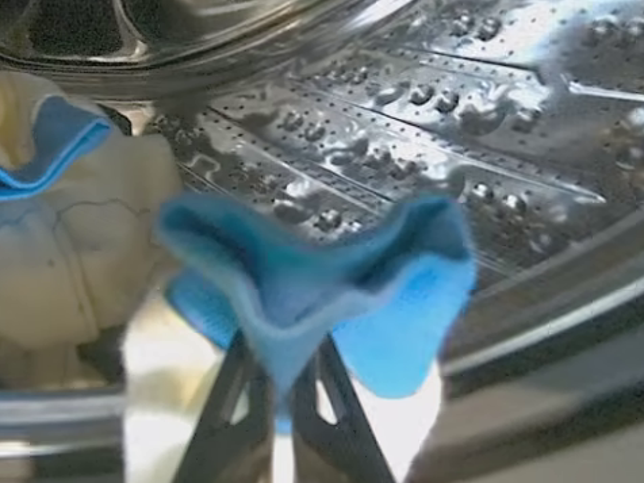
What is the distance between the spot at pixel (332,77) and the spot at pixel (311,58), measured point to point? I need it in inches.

Approximately 1.0 in.

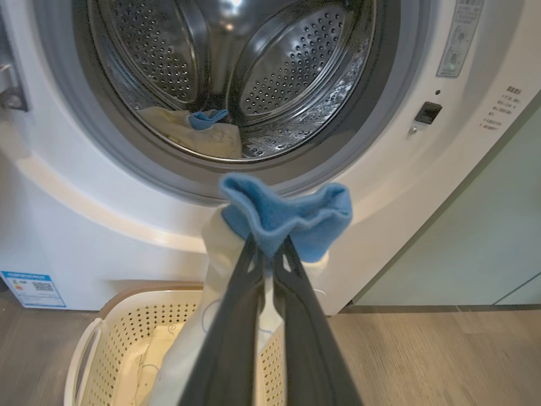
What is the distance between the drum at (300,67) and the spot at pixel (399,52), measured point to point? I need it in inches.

Approximately 15.0 in.

